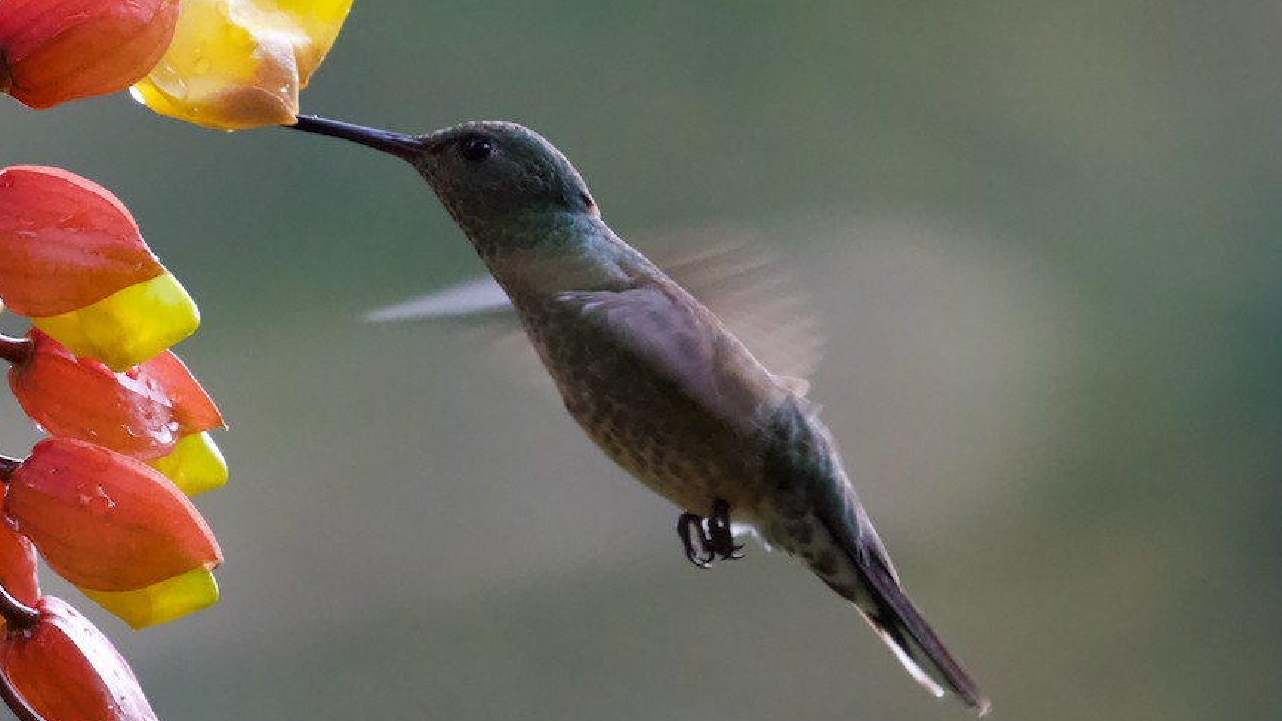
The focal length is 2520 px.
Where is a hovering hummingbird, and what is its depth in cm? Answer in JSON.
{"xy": [662, 378], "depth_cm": 27.8}
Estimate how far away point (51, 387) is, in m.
0.203
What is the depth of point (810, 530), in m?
0.286
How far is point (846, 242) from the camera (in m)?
0.266
